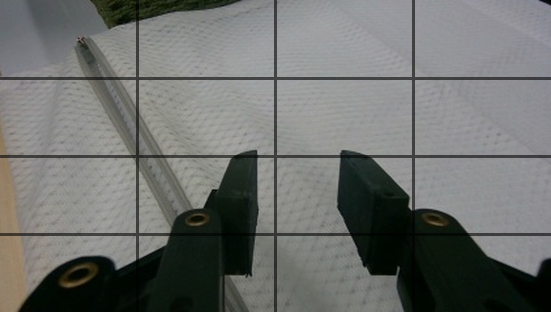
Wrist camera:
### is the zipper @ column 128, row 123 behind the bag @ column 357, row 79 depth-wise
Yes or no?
no

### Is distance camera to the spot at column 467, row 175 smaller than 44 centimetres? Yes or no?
yes

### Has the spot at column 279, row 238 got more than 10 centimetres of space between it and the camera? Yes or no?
yes

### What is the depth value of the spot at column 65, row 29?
It's roughly 27.1 centimetres from the lens.

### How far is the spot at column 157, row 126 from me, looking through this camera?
That's 18.3 centimetres.

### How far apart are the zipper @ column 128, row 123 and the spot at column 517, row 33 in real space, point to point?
The distance is about 36.4 centimetres.

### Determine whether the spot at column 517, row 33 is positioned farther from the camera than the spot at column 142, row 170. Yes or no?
yes

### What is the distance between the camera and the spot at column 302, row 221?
Estimated at 16.3 centimetres.

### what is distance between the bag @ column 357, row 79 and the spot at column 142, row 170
Somewhere around 17.9 centimetres.

